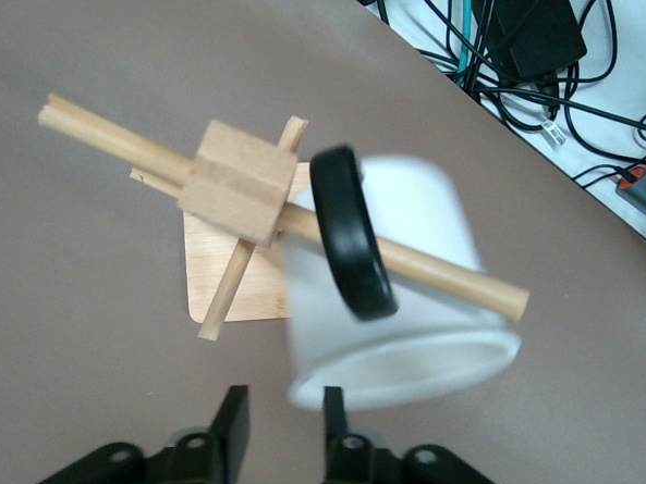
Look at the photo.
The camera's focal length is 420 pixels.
The gripper needs to line up with the cup located at x=388, y=348; what side-to-side move does that take?
Answer: 0.038 metres to the right.
Estimate how far from the lens the cup located at x=388, y=348 is.
Answer: About 0.149 metres.
In the image, to point at the cup located at x=388, y=348, up or down for the end effector?
Answer: Up.
